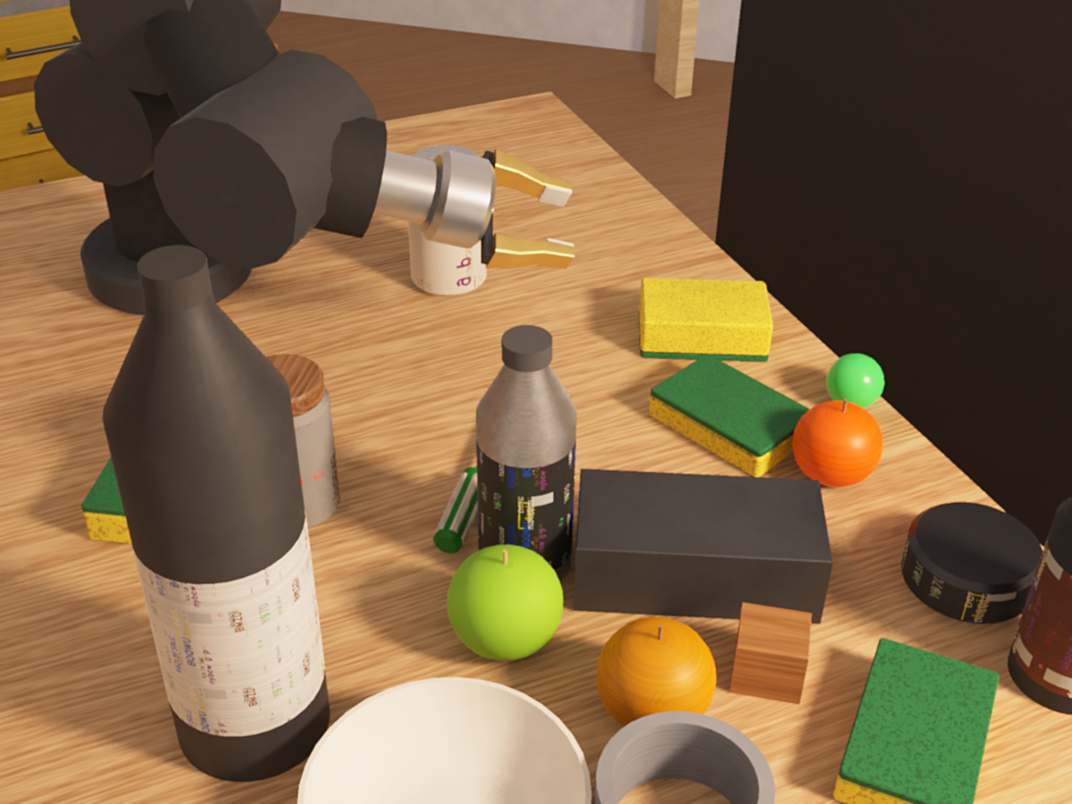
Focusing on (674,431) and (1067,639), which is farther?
(674,431)

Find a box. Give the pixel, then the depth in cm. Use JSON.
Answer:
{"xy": [699, 544], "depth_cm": 81.9}

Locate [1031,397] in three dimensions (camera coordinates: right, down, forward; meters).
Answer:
(0.461, -0.005, 1.239)

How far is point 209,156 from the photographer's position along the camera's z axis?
849 millimetres

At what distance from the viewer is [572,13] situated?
343.8 cm

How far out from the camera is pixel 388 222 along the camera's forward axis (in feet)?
4.068

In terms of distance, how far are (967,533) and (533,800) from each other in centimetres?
33.8

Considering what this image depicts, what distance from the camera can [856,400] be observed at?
39.26 inches

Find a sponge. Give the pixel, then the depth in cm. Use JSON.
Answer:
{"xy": [728, 414], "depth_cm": 97.3}

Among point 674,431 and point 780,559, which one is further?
point 674,431

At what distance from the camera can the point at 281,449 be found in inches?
24.95

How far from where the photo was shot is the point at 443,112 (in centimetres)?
143.0

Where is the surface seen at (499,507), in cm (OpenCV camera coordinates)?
(-2.2, 6.5, 82.1)

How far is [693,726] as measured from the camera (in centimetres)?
71.9

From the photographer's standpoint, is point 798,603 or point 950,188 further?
point 950,188

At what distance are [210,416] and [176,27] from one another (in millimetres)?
430

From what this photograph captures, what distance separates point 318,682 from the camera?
0.741 m

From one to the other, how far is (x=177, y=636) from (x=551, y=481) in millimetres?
243

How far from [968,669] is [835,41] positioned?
80.4 centimetres
